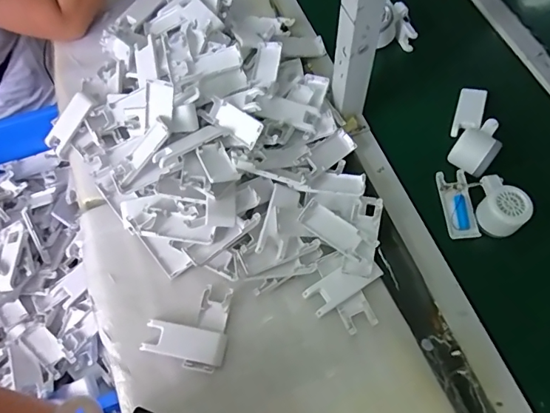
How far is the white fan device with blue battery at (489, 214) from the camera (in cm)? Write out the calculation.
Edge pixels: (441, 204), (533, 204)
Physical span ≈ 12.7 cm
Span in the image = 533 - 441 = 92 px
Focal length ≈ 440 px
Distance from the camera = focal length · physical span / span in the image = 440 · 12.7 / 92 = 60.7 cm
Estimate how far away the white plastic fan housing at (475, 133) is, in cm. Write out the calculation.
Edge pixels: (483, 89), (472, 175)
Physical span ≈ 13.1 cm
Span in the image = √((483 - 472)² + (175 - 89)²) = 87 px
Distance from the camera = focal length · physical span / span in the image = 440 · 13.1 / 87 = 66.3 cm
